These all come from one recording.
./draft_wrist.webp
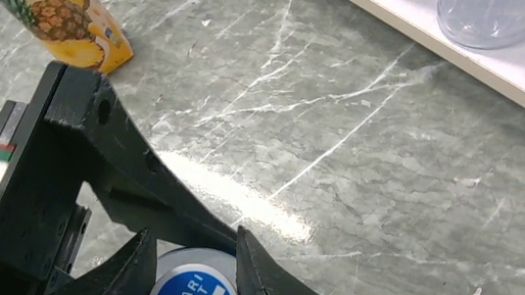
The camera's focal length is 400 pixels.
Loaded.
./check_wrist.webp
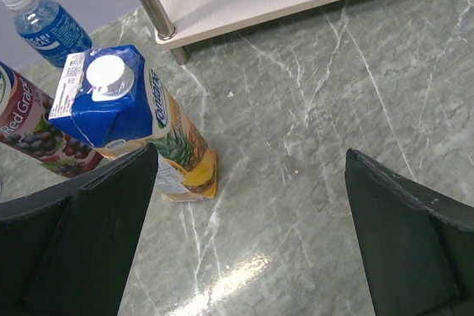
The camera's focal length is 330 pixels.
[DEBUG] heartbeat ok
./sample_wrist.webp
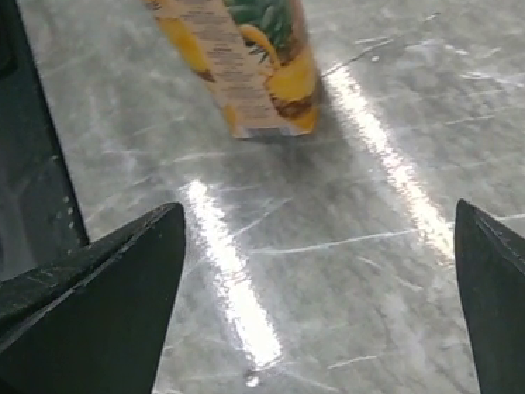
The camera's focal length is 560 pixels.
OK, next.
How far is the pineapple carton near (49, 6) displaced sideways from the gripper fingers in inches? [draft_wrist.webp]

Best guess: 5.8in left.

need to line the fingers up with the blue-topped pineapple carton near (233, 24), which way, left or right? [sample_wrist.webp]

Looks like left.

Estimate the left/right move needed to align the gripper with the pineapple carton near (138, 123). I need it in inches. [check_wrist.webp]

For the pineapple carton near (138, 123): 3.7in left.

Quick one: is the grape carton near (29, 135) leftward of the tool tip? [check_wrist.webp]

Yes.

